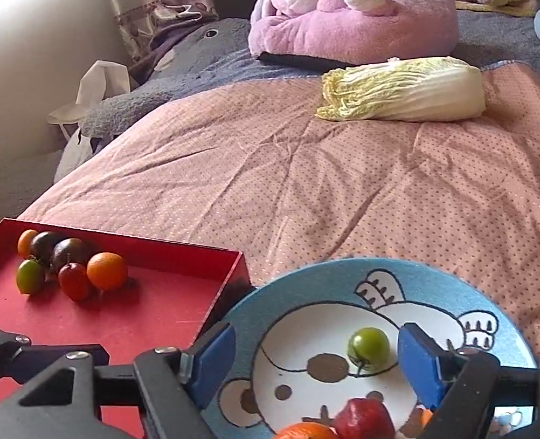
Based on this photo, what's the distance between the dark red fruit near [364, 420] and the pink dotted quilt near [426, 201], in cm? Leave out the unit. 21.3
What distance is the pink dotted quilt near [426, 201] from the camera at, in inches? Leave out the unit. 13.1
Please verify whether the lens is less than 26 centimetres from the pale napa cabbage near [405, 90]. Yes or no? No
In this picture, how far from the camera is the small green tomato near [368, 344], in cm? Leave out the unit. 22.3
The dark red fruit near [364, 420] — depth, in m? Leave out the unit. 0.180
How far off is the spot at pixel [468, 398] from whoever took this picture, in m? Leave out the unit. 0.068
